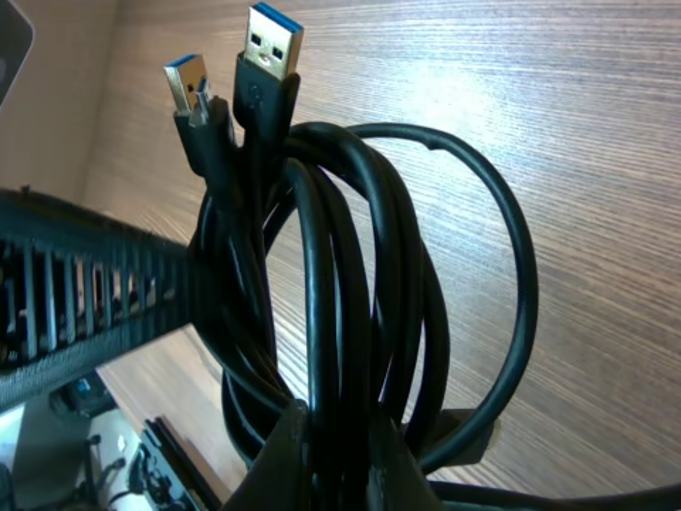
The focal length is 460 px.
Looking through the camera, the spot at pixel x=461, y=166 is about 308 millimetres away.
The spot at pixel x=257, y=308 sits 141 millimetres from the camera.
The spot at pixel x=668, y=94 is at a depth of 232 millimetres.
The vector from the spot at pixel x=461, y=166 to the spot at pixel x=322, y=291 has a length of 239 millimetres.
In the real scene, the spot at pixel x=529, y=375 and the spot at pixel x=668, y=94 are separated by 168 millimetres, point to point.
